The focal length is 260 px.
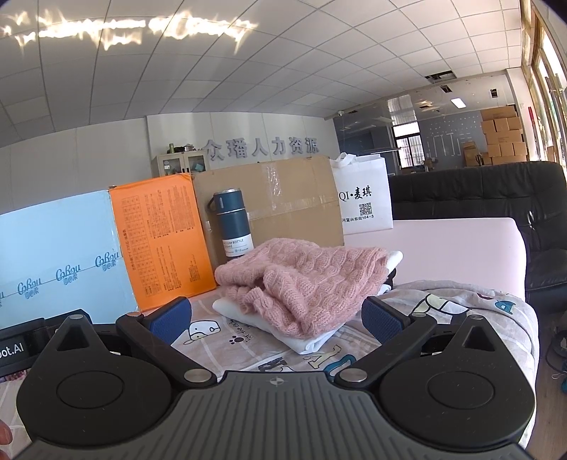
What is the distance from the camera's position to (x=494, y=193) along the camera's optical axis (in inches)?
46.10

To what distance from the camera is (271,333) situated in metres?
0.344

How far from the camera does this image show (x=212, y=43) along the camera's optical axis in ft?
7.091

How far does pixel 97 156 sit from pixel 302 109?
4.011m

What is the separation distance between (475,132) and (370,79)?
320.5 centimetres

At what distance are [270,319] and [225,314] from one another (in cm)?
14.0

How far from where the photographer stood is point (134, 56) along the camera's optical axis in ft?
6.344

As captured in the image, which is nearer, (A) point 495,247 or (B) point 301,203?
(A) point 495,247

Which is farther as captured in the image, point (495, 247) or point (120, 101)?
point (120, 101)

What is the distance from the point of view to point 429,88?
12.685 feet

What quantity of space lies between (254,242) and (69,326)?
1.945ft

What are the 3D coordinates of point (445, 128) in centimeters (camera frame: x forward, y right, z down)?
(497.0, 406.7, -255.4)

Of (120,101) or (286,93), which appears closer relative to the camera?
(120,101)

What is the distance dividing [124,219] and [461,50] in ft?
14.138

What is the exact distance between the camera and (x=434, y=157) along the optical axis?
17.220 feet

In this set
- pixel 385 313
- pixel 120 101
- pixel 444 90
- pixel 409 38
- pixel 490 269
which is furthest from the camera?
pixel 444 90

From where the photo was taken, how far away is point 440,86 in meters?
3.736

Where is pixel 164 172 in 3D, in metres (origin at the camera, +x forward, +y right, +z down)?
(3.520, -1.592, -0.913)

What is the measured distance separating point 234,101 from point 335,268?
440.7 centimetres

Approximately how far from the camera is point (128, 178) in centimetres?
350.0

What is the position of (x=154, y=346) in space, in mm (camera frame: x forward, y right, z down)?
(69, -36, 34)

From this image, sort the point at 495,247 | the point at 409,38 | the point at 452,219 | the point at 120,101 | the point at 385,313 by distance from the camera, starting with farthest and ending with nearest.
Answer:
the point at 120,101 → the point at 409,38 → the point at 452,219 → the point at 495,247 → the point at 385,313

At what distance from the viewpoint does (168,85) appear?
9.238ft
